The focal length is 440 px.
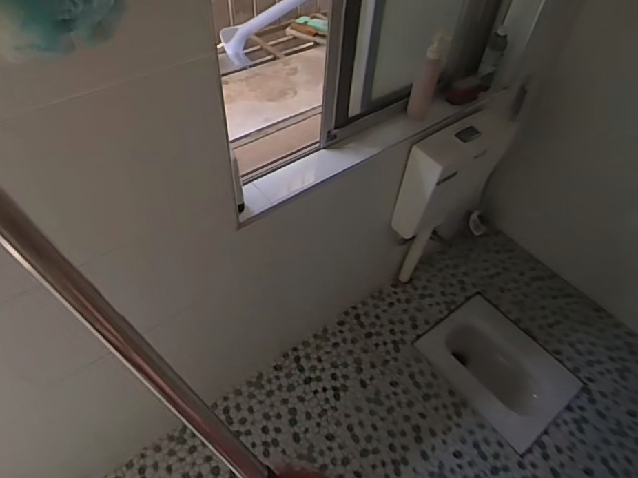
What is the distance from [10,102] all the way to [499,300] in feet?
6.08

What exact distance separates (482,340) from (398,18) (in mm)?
1360

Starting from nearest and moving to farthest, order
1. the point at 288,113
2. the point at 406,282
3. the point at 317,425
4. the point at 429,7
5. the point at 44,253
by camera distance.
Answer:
the point at 44,253 → the point at 429,7 → the point at 288,113 → the point at 317,425 → the point at 406,282

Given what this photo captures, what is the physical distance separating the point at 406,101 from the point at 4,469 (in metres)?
1.66

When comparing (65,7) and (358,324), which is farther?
(358,324)

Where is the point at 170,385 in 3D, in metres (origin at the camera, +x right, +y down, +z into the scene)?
(-0.099, 0.098, 0.296)

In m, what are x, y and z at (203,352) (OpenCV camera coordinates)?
(-0.413, 0.408, 1.581)

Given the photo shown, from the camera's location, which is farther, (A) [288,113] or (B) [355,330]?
(B) [355,330]

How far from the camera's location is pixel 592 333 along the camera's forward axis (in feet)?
5.99

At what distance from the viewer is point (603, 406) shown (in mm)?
1652

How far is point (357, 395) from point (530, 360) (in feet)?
2.52

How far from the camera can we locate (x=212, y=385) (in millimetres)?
1570

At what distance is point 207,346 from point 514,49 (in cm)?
143.4

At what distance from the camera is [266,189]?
3.614ft

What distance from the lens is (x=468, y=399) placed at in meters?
1.64

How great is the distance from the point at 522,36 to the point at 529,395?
1.34 m

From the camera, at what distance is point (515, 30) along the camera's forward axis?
1.38 meters

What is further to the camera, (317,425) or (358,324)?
(358,324)

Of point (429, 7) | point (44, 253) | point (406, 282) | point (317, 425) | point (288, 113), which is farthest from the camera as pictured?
point (406, 282)

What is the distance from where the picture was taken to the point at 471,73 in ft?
4.57

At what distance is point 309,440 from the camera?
4.898 ft

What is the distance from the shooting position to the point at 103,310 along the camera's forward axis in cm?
27.2

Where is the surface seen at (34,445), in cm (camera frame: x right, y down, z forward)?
(-90.8, 66.0, 140.8)
